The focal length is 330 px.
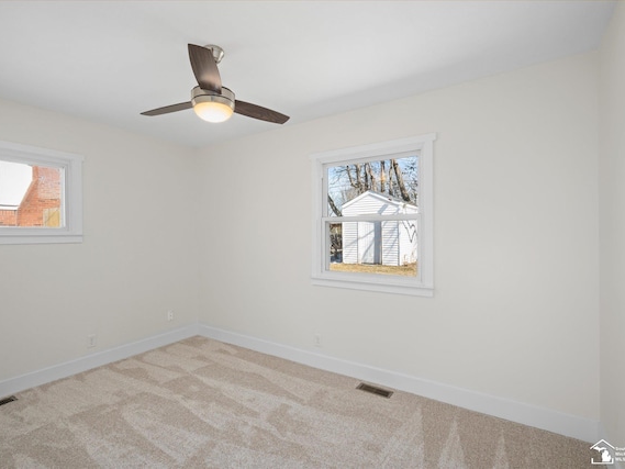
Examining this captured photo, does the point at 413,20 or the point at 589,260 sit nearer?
the point at 413,20

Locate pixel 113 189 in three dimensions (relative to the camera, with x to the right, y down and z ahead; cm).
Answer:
(-222, -50, 363)

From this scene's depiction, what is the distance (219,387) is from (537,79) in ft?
11.5

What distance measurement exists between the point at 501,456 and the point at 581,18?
2605 millimetres

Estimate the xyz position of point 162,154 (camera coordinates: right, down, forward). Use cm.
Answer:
(-190, -101, 410)

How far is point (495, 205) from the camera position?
8.35 ft

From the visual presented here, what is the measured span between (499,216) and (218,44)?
230 cm

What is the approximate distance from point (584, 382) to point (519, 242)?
1006 mm

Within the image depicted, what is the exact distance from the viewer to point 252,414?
8.31 ft

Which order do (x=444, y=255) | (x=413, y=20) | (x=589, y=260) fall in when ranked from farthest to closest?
(x=444, y=255) → (x=589, y=260) → (x=413, y=20)

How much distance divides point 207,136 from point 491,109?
3.02 m

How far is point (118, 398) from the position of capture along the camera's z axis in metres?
2.75

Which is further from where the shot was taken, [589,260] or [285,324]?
[285,324]

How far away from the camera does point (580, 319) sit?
228 centimetres

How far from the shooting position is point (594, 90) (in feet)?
7.27

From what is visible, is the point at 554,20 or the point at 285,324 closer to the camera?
the point at 554,20

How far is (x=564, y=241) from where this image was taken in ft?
7.57

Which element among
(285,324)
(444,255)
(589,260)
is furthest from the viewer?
(285,324)

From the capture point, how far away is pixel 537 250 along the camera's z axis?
2.40 metres

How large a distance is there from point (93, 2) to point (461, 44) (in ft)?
6.91

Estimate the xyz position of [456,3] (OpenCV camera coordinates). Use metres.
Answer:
(0.74, -1.20, 1.74)

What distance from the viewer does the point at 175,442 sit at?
220 cm

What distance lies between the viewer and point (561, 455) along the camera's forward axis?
2.11 meters
